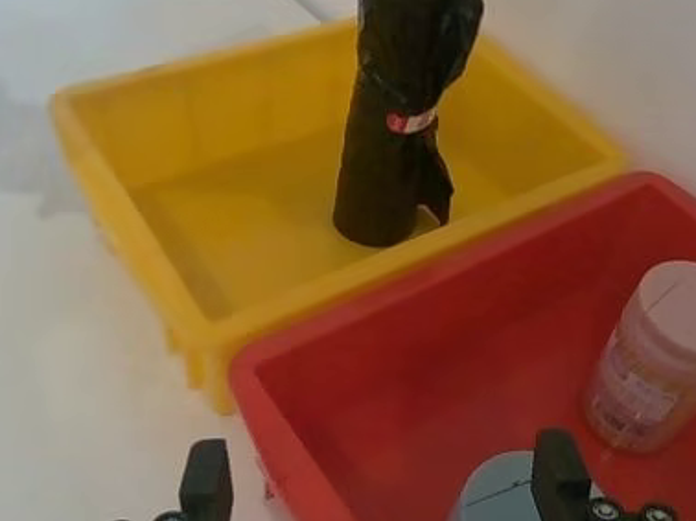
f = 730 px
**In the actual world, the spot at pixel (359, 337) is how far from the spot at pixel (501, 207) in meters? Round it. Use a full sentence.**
A string stretched from the spot at pixel (359, 337) to the spot at pixel (501, 207) would measure 0.09 m.

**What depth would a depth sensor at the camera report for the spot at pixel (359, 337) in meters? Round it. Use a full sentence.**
In this image, the depth of the spot at pixel (359, 337) is roughly 0.29 m.

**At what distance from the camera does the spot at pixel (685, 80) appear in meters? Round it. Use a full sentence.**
The distance between the lens and the spot at pixel (685, 80) is 0.35 m.

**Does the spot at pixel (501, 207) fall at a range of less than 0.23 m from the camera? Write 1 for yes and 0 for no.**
0

